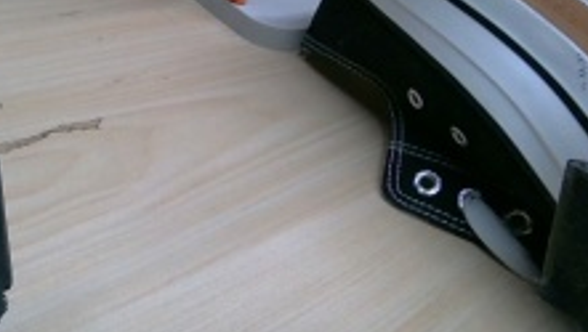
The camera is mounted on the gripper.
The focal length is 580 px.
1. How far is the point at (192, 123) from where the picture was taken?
Around 8.6 in.
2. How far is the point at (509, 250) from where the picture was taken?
Around 7.9 in.
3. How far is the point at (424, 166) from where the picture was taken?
Around 8.4 in.
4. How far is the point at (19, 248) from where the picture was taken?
Around 6.2 in.
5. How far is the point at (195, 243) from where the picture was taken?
Around 6.9 in.
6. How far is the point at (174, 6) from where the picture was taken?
Around 11.3 in.
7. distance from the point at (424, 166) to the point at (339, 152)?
Around 1.3 in.
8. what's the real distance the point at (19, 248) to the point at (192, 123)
Around 3.3 in.
